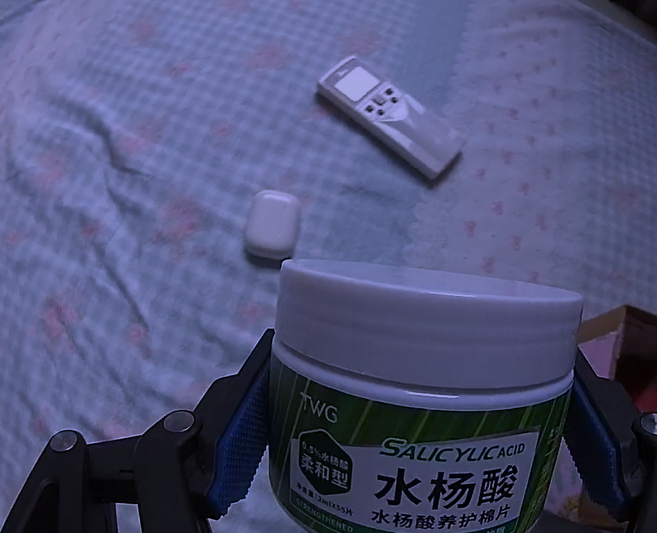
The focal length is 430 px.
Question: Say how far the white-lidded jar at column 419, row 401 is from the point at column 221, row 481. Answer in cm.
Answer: 4.1 cm

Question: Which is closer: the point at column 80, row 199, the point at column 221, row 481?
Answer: the point at column 221, row 481

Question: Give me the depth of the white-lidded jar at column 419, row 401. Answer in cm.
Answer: 6.9 cm

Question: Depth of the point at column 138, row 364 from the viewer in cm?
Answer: 33.3 cm

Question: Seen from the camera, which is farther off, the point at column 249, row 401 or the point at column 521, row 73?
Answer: the point at column 521, row 73

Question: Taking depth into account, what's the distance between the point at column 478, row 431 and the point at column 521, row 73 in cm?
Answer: 50.3 cm

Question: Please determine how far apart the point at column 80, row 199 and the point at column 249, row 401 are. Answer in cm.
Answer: 36.8 cm

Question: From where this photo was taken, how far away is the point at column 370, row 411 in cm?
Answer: 7.3 cm

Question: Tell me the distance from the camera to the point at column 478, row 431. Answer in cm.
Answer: 6.9 cm

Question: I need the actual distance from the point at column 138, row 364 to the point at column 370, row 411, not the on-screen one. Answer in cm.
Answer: 31.6 cm

